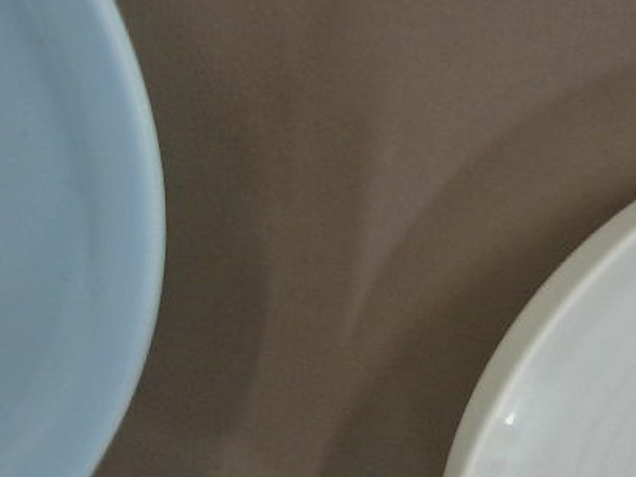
estimated 3D distance, point (211,419) to point (375,41):
8.2 cm
range to point (211,419):
15.1 cm
estimated depth of point (364,296):
14.7 cm
Euclidean distance point (213,343) to point (463,252):
5.4 cm
point (449,137) distance from lens:
14.0 cm
point (347,35) z distance from camera:
13.1 cm
